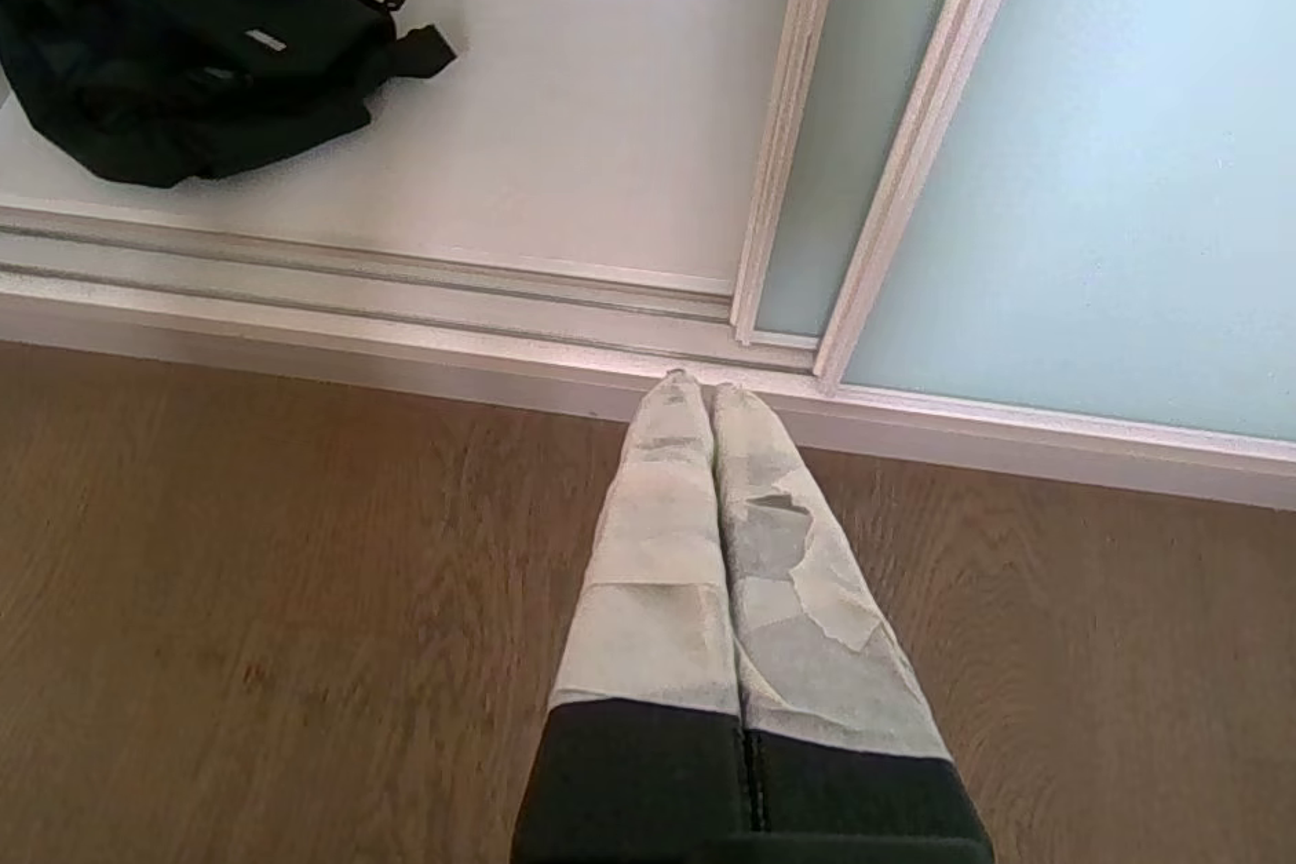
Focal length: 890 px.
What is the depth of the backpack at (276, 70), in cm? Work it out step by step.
True size ≈ 39.2 cm
Opposite edges: (4, 70), (438, 70)
Size in the image = 438 − 4 = 434 px
Distance from the camera = focal length × true size / size in the image = 890 × 39.2 / 434 = 80.4 cm
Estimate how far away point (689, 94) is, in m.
0.88
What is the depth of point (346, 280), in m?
0.79
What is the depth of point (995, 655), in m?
0.74
